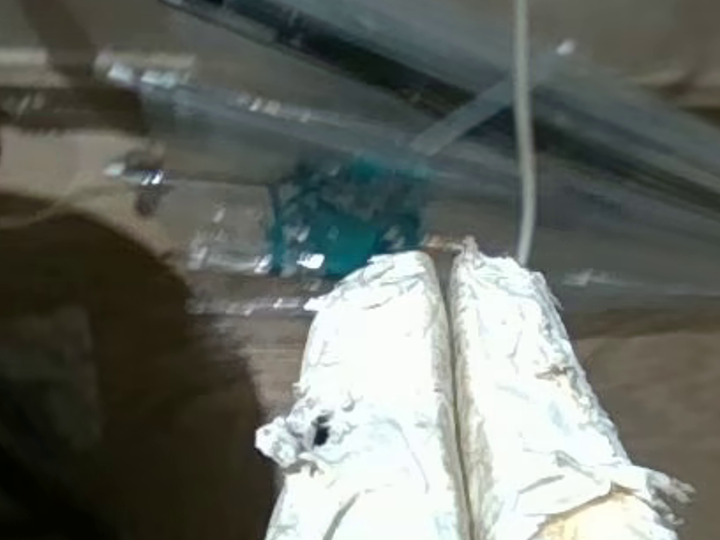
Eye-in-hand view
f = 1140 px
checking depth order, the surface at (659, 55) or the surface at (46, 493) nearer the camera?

The surface at (46, 493)

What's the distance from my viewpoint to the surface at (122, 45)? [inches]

Approx. 31.1 inches

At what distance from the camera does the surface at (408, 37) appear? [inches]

Approx. 26.8 inches

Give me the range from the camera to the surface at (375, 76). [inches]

Approx. 27.2 inches

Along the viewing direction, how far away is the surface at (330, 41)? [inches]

Approx. 26.8 inches

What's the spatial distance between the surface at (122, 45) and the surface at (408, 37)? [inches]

Approx. 8.7 inches

